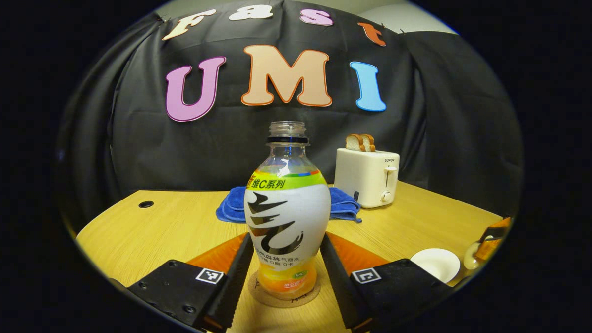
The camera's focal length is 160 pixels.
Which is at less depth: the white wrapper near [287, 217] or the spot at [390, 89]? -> The white wrapper near [287, 217].
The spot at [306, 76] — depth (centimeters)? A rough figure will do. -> 53cm.
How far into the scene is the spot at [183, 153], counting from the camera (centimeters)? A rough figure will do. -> 47cm.
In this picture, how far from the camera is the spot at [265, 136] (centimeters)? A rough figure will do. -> 54cm.
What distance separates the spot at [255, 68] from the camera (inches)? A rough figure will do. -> 18in.
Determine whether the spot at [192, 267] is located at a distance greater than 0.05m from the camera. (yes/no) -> Yes.
